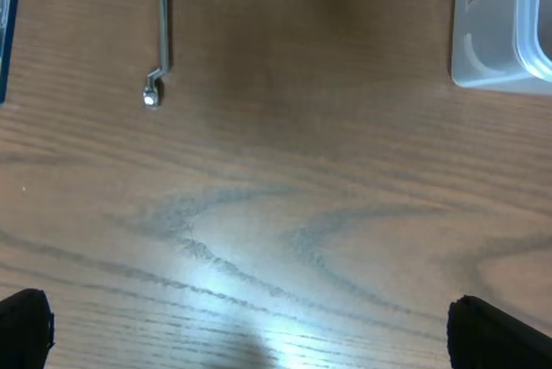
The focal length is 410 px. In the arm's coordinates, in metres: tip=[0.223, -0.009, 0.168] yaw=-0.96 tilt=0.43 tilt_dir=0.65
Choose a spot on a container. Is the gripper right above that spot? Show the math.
Container: pixel (551, 38)
Spot straight below the gripper: (255, 215)
Gap right in the picture: about 0.191 m
Gap up in the picture: about 0.116 m
Picture right, in the arm's axes = (cos(yaw), sin(yaw)) = (cos(-0.96), sin(-0.96)) = (0.574, -0.819)
Picture up, in the arm's axes = (-sin(yaw), cos(yaw)) = (0.819, 0.574)
Move = gap right * picture right + gap up * picture up = 0.191 * (0.574, -0.819) + 0.116 * (0.819, 0.574) = (0.205, -0.090) m
New position = tip + move = (0.223, -0.009) + (0.205, -0.090) = (0.428, -0.099) m
Length of the move = sqrt(0.205^2 + (-0.090)^2) = 0.224 m
Lined up (within 0.02 m)? 0.224 >= 0.02, so no
